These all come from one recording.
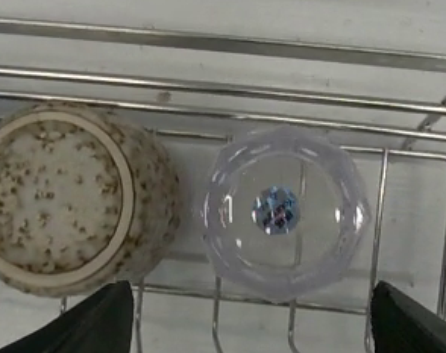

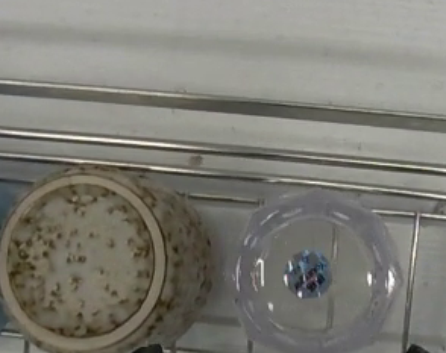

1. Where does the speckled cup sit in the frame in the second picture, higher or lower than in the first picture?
lower
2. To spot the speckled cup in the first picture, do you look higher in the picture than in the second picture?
yes
